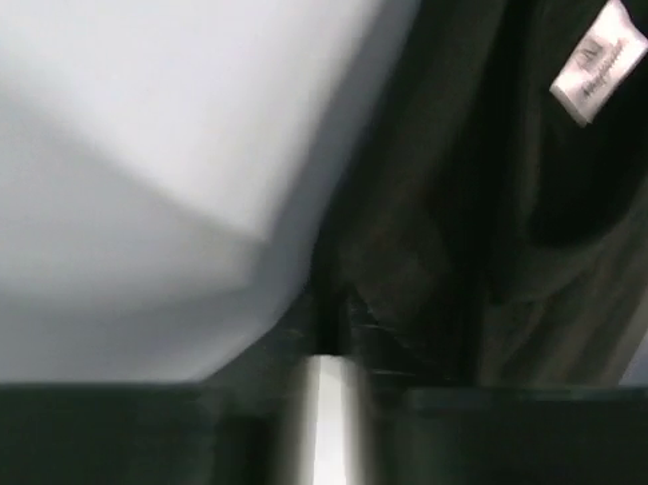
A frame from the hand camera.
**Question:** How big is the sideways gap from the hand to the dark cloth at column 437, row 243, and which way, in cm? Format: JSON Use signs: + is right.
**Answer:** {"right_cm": 3.5}

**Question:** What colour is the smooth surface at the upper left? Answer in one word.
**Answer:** White

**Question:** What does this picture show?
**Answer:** A blurry close-up shows dark, folded fabric with a small pale label on the right, a smooth whitish surface on the left, and a dark band with a bright white strip along the bottom.

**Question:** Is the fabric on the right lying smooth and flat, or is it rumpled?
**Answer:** Rumpled, with folds

